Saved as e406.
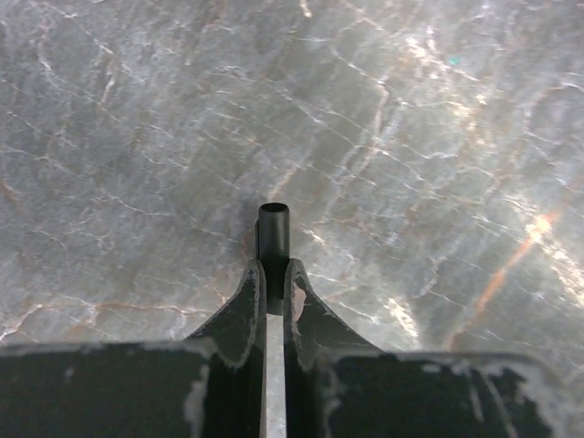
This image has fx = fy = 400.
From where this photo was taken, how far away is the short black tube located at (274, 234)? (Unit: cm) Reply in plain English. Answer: Its depth is about 13.2 centimeters.
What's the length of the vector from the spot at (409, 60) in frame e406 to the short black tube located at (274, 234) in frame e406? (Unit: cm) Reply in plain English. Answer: Approximately 7.6 centimeters.
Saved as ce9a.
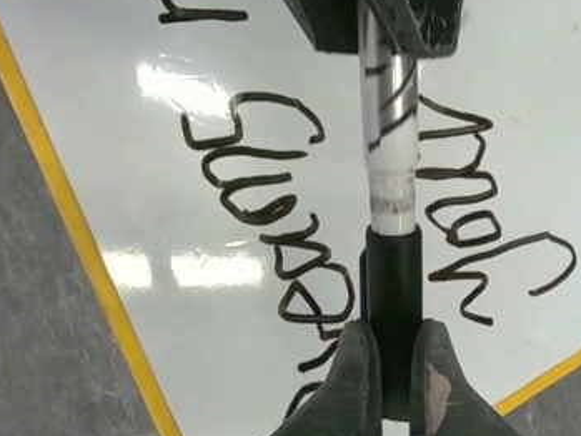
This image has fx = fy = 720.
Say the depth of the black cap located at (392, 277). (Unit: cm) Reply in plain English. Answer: It's roughly 13.2 centimeters from the lens.
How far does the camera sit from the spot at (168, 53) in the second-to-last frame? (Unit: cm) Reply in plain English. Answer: The spot at (168, 53) in the second-to-last frame sits about 12.5 centimeters away.
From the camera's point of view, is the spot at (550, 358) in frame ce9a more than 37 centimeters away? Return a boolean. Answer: False
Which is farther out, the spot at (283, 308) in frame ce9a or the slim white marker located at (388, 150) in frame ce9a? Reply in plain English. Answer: The spot at (283, 308) in frame ce9a is further away.
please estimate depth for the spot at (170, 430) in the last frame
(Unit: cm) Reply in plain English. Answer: 24.5 centimeters.
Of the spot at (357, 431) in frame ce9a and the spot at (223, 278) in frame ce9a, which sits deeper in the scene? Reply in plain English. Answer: I think the spot at (223, 278) in frame ce9a.
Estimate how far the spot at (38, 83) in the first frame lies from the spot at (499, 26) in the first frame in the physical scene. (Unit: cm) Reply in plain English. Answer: The distance is about 15.5 centimeters.
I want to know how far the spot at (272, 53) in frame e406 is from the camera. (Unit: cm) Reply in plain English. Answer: Around 13.0 centimeters.
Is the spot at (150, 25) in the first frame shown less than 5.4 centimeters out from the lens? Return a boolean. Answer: False
